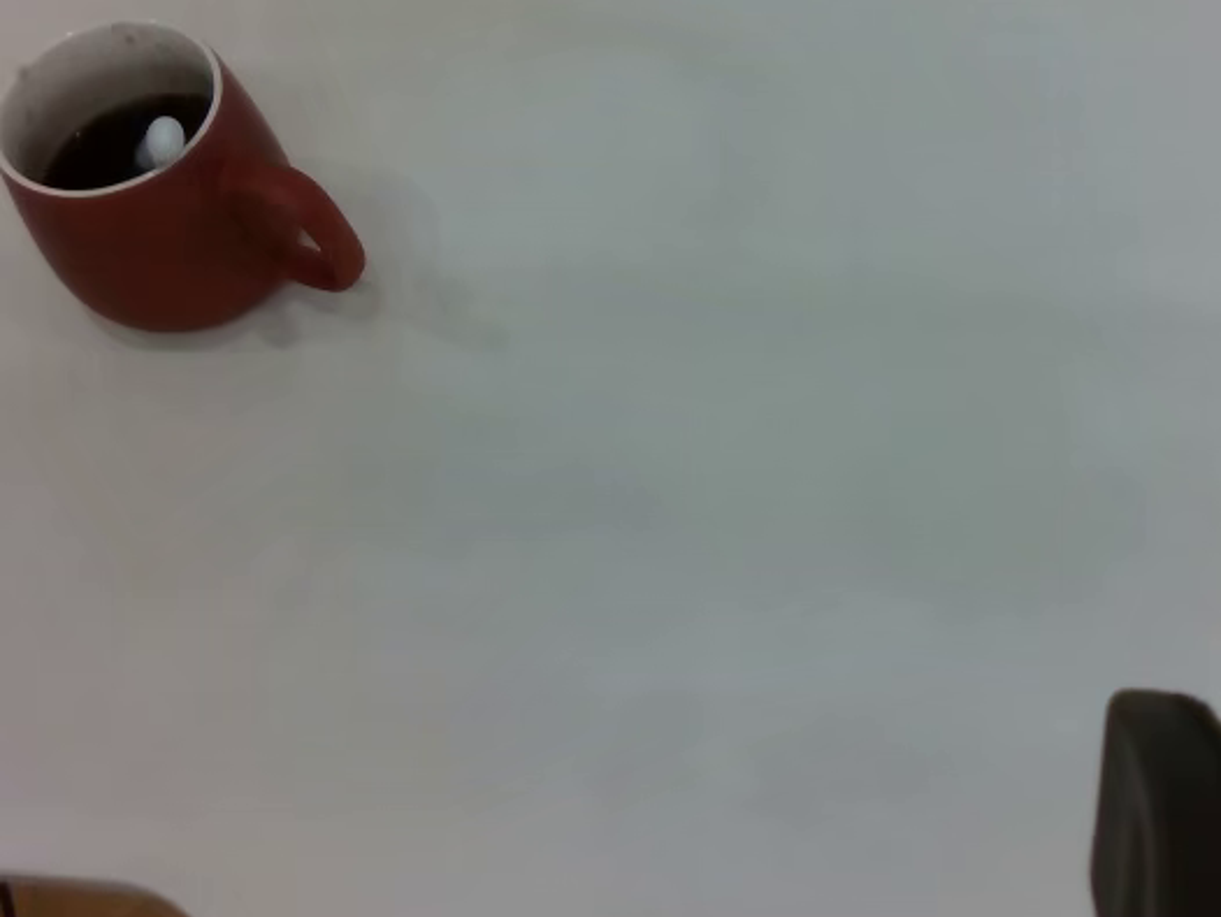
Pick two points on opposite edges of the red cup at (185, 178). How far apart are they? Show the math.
True size ≈ 9.7 cm
Endpoints: (61, 277), (263, 117)
Size in the image = √((263 − 61)² + (277 − 117)²) = 258 px
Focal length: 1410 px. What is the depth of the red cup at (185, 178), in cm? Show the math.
Depth = focal length × true size / size in the image = 1410 × 9.7 / 258 = 53.0 cm
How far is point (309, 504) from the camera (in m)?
0.519
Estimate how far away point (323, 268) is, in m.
0.548
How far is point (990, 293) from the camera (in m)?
0.567
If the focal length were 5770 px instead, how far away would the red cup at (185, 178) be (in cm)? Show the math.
Depth = focal length × true size / size in the image = 5770 × 9.7 / 258 = 216.9 cm
